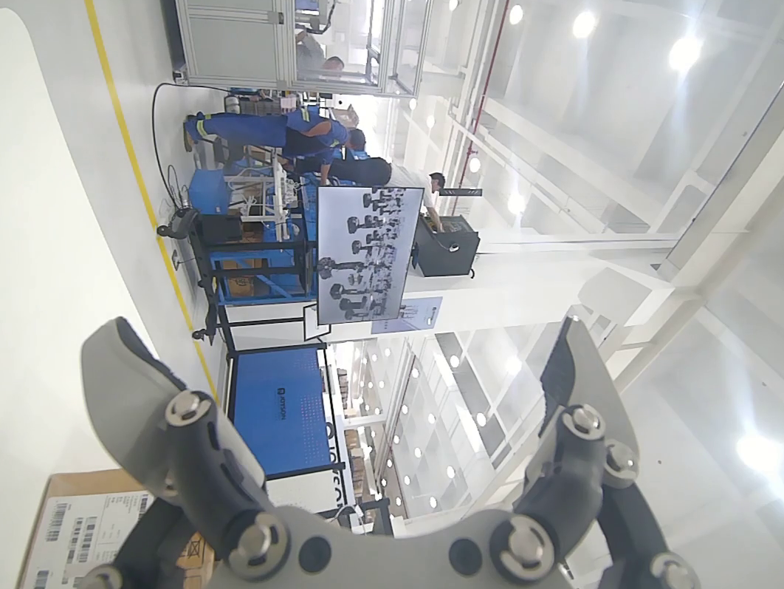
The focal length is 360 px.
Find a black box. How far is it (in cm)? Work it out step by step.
Position in the image: (447, 251)
Endpoints: (446, 217), (447, 275)
Size in pixels = √((447 - 446)² + (275 - 217)²) = 58 px
Real size ≈ 70.4 cm
Distance from the camera = focal length × real size / size in pixels = 360 × 70.4 / 58 = 437.0 cm
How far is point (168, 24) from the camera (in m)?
2.519
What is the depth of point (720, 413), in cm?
594.2
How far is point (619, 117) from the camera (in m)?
5.326
